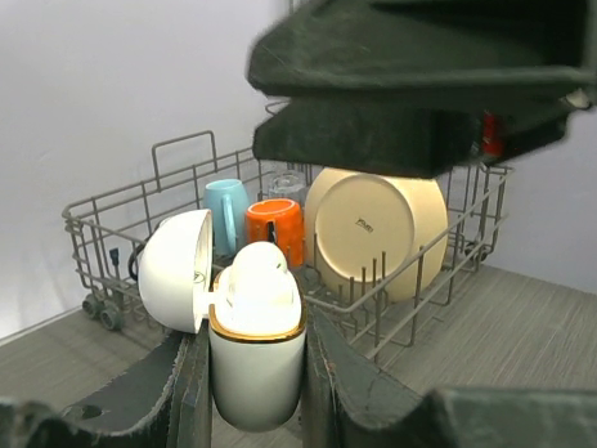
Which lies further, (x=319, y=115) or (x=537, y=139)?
(x=319, y=115)

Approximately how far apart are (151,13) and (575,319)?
0.735m

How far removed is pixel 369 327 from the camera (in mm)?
629

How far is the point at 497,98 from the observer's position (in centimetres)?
13.0

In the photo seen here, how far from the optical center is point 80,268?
67.7 centimetres

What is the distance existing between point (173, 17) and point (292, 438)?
62.5 cm

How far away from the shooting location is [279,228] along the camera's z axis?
2.304ft

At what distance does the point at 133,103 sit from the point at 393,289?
46.3 centimetres

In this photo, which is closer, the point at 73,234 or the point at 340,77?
the point at 340,77

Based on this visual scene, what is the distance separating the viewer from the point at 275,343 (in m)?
0.105

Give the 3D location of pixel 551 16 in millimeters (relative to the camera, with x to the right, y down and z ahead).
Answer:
(62, -51, 130)

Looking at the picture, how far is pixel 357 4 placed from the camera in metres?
0.132

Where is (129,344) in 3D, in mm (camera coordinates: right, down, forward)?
(-219, 156, 635)

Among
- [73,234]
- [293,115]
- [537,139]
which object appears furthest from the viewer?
[73,234]

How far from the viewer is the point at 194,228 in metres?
0.115

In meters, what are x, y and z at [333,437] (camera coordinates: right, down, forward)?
(0.005, 0.030, 0.069)

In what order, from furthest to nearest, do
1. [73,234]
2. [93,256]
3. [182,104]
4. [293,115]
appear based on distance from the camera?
[182,104] > [93,256] > [73,234] > [293,115]

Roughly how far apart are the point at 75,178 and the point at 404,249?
0.463 meters

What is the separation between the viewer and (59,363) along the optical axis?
59.7 cm

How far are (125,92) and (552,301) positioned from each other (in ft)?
2.259

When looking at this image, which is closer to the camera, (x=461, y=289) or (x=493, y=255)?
(x=461, y=289)

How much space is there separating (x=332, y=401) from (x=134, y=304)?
654 mm

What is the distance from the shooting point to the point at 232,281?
111 millimetres
